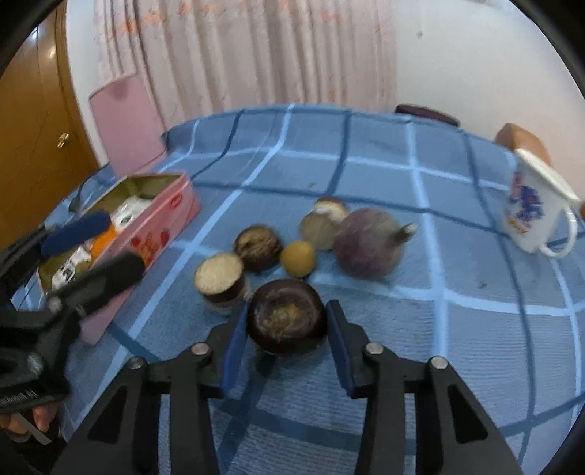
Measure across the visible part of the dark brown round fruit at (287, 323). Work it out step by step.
Physical span ≈ 3.9 cm
Edges: (287, 278), (287, 354)
Apparent span = 354 − 278 = 76 px
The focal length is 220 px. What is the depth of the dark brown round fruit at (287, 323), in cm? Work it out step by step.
Distance = focal length × physical span / apparent span = 220 × 3.9 / 76 = 11.3 cm
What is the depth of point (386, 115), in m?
0.298
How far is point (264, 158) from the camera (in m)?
0.310
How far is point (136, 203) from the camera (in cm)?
28.0
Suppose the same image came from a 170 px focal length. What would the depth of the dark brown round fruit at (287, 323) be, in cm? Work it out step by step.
Distance = focal length × physical span / apparent span = 170 × 3.9 / 76 = 8.7 cm
